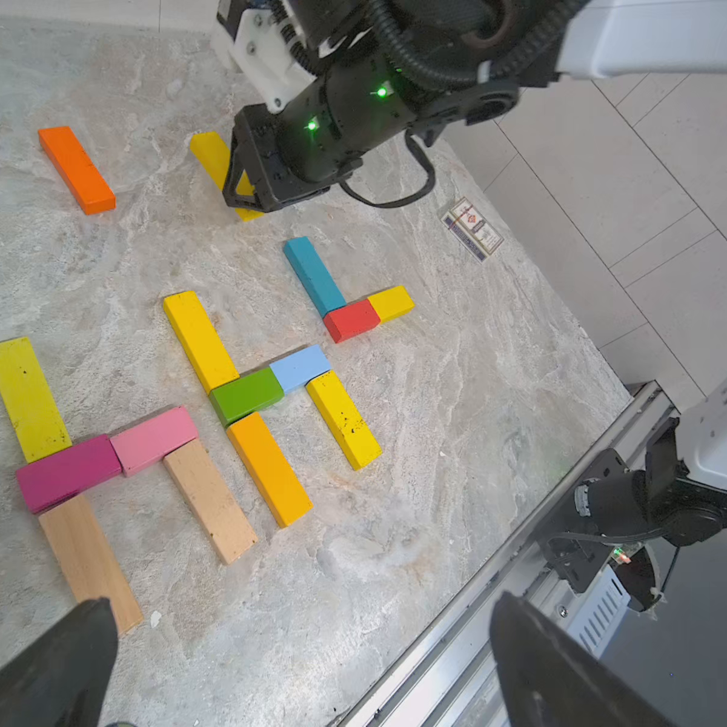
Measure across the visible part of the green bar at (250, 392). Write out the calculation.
Physical span ≈ 6.1 cm
Endpoints: (215, 410), (277, 380)
Apparent span = √((277 − 215)² + (410 − 380)²) = 69 px
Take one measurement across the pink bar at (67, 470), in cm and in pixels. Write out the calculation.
Physical span ≈ 3.0 cm
Endpoints: (59, 451), (78, 493)
Apparent span = √((78 − 59)² + (493 − 451)²) = 46 px
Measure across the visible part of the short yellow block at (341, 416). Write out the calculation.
Physical span ≈ 8.9 cm
Endpoints: (317, 377), (369, 462)
Apparent span = √((369 − 317)² + (462 − 377)²) = 100 px
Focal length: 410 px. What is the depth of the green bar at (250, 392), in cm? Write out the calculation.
Depth = focal length × physical span / apparent span = 410 × 6.1 / 69 = 36.2 cm
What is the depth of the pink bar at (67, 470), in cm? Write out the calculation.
Depth = focal length × physical span / apparent span = 410 × 3.0 / 46 = 26.7 cm
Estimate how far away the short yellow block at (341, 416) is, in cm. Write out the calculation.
Depth = focal length × physical span / apparent span = 410 × 8.9 / 100 = 36.5 cm
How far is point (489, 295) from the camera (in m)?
0.563
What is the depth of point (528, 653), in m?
0.080
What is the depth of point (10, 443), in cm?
27.8
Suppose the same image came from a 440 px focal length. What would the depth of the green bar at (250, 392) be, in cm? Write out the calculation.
Depth = focal length × physical span / apparent span = 440 × 6.1 / 69 = 38.9 cm
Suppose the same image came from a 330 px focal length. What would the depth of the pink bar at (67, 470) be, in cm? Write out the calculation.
Depth = focal length × physical span / apparent span = 330 × 3.0 / 46 = 21.5 cm
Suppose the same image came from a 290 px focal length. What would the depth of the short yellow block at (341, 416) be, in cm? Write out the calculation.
Depth = focal length × physical span / apparent span = 290 × 8.9 / 100 = 25.8 cm
